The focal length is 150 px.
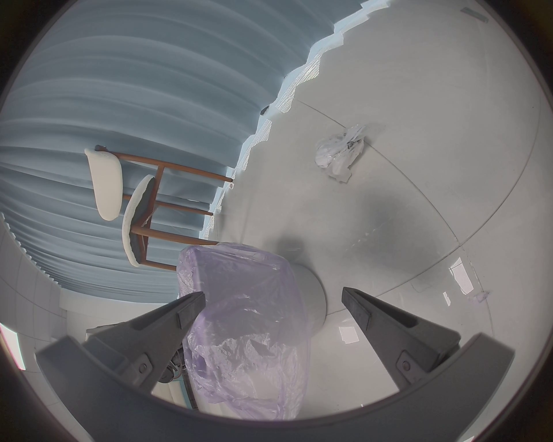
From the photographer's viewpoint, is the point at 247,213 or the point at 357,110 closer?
the point at 357,110

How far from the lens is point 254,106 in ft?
1.929

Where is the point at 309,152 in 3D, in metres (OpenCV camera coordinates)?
(0.091, -0.186, 0.384)

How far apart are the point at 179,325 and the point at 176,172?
82.3 centimetres

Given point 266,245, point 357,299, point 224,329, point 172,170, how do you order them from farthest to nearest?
point 172,170
point 266,245
point 224,329
point 357,299

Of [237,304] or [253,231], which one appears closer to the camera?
[237,304]

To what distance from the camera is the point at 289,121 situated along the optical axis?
1.592ft

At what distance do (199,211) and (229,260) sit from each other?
916 mm

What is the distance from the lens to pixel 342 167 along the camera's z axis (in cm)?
25.4

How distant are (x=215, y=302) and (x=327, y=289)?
23.2cm

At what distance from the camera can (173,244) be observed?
3.712 ft

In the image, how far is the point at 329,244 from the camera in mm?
297

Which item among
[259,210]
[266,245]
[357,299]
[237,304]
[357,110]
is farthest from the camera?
[259,210]

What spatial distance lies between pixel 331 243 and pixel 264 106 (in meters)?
0.657

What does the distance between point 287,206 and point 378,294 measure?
0.304m

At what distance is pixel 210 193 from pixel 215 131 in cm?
41.2

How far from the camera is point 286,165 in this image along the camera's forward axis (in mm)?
455

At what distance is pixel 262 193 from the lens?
53.5cm

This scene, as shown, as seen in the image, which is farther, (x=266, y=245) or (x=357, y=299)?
(x=266, y=245)

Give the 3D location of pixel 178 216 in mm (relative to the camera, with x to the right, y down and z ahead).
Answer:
(-678, -32, 931)

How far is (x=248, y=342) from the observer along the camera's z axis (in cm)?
11.5

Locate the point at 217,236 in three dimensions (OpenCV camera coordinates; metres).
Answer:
(-0.359, 0.095, 0.873)

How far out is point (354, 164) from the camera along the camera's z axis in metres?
0.276
